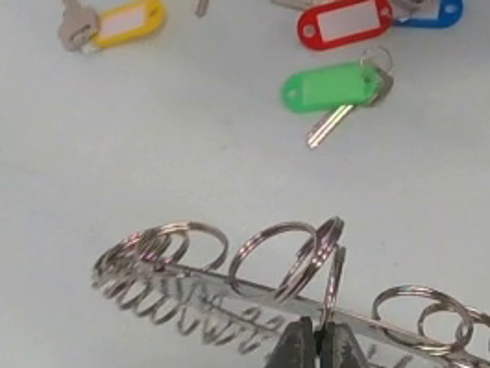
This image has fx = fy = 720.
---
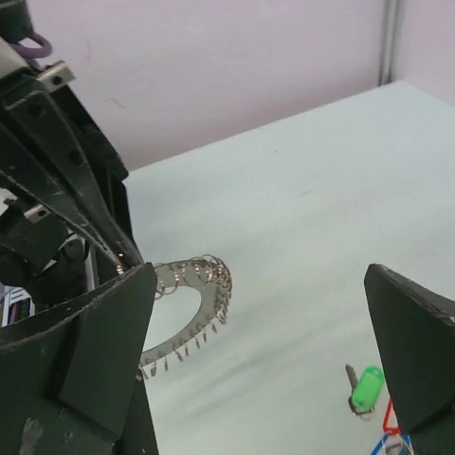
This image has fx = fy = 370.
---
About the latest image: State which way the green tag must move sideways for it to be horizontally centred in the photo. left
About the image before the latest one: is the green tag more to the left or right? right
